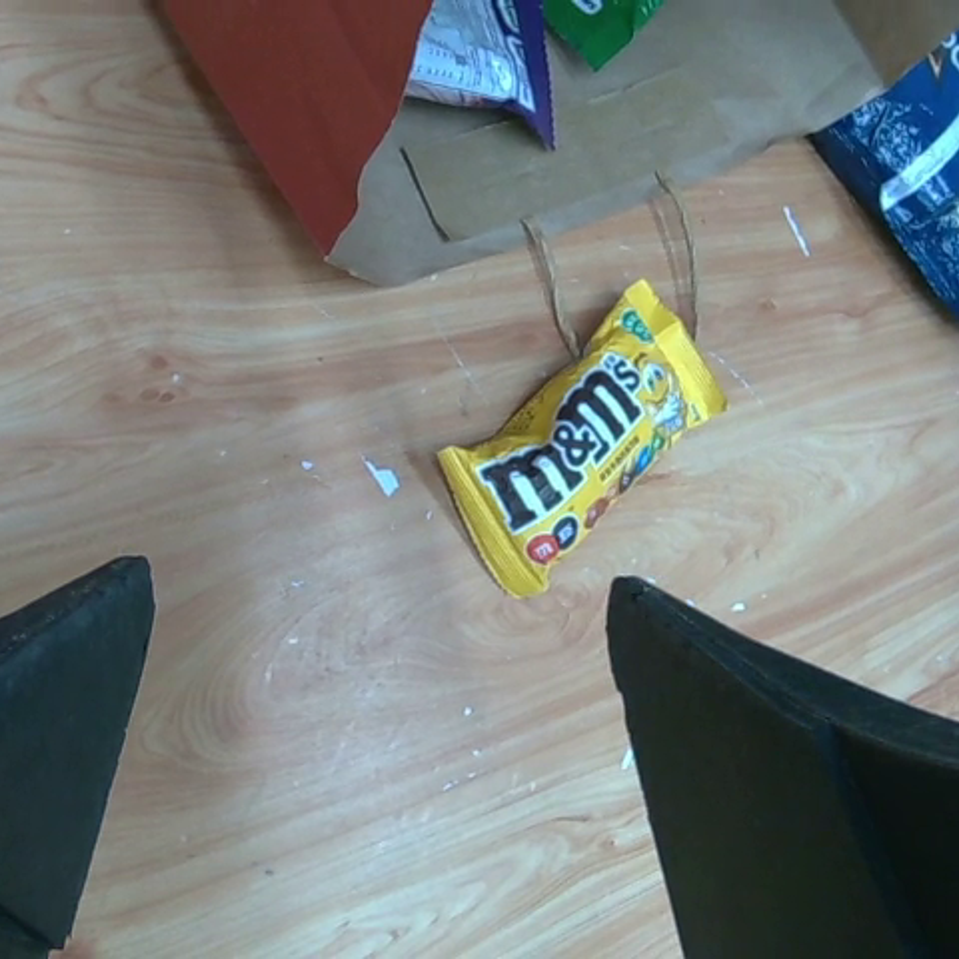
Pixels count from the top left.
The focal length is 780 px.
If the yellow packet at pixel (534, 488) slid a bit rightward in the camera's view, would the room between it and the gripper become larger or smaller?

larger

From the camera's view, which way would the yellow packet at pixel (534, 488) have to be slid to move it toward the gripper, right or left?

left

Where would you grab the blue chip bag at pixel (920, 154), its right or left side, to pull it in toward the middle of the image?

left

